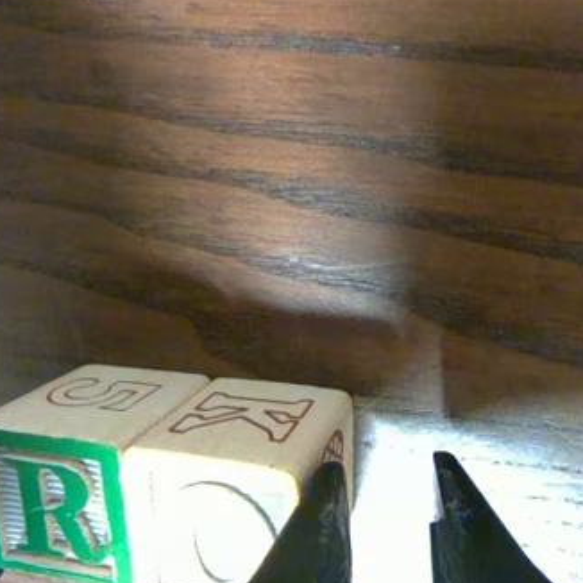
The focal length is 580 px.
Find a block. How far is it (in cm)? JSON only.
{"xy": [50, 440], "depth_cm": 9.2}
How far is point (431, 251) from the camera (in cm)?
10.2
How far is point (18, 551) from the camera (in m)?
0.099
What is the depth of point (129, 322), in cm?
12.0
